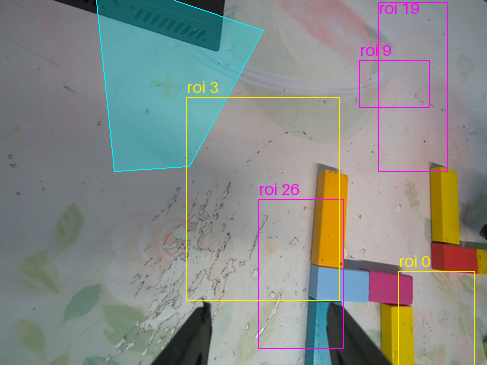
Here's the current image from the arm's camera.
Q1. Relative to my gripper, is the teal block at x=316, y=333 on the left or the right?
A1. right

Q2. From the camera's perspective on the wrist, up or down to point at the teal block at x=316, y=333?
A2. down

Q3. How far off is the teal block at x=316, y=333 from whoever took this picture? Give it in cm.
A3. 19.3 cm

